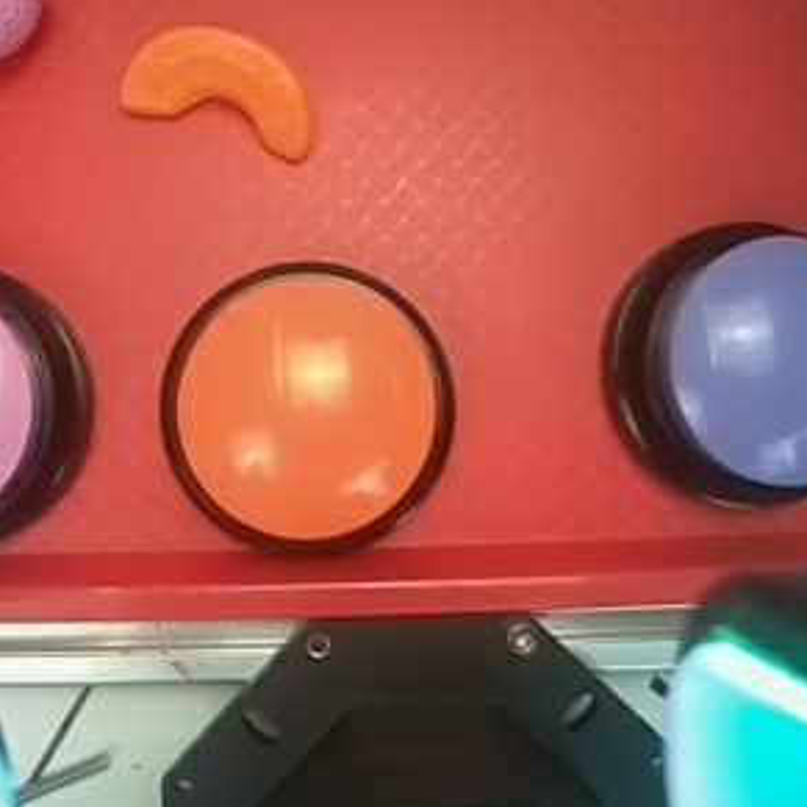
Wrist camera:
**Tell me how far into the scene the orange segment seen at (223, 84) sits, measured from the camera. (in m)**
0.272 m

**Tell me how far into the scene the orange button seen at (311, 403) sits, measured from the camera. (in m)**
0.245 m

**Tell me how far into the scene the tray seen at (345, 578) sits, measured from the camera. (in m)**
0.269 m

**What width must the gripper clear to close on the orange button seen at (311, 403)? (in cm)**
7.9 cm

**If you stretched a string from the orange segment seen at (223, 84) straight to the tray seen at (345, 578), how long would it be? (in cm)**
15.1 cm

